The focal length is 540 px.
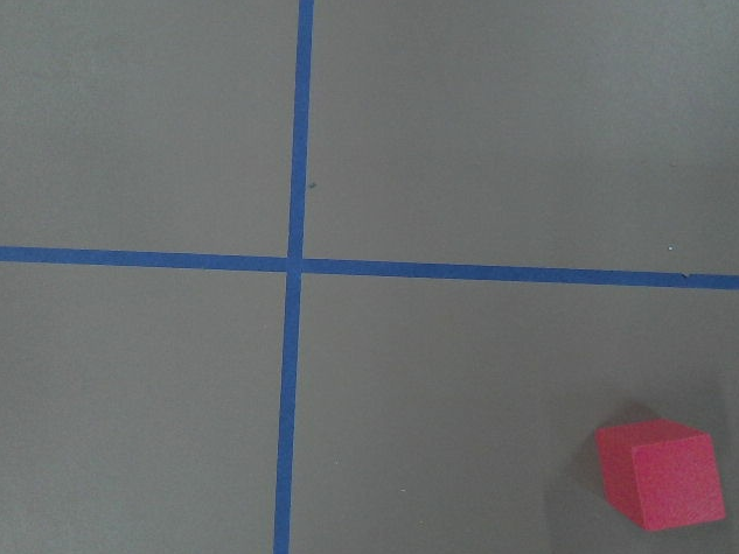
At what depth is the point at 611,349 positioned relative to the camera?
369 mm

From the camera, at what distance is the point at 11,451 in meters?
0.35

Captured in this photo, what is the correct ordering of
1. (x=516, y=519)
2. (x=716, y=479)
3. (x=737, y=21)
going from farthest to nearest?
(x=737, y=21) > (x=516, y=519) > (x=716, y=479)

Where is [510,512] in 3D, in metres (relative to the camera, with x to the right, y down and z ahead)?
(0.094, 0.158, 0.361)

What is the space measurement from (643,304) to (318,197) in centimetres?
23.5

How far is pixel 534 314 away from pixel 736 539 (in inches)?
8.08

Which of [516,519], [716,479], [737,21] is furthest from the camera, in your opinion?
[737,21]

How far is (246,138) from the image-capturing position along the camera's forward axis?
1.220ft

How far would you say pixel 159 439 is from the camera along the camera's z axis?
35.8 centimetres

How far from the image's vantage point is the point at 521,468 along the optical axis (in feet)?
1.19

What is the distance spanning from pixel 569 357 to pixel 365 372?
0.14 meters

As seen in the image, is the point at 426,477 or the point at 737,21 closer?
the point at 426,477

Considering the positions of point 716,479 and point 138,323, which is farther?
point 138,323

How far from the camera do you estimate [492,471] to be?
0.36 m

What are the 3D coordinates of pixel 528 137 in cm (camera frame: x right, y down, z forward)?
(11.0, -9.7, 37.7)

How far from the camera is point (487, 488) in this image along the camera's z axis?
0.36 m

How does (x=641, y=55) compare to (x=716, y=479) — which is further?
(x=641, y=55)

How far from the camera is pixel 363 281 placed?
0.37 m

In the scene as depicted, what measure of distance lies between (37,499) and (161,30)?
0.33 meters

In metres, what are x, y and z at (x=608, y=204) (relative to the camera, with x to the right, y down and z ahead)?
(0.166, -0.050, 0.375)

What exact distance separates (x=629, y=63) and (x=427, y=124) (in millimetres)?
150

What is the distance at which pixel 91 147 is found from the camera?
1.210 ft

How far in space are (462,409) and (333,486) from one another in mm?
100
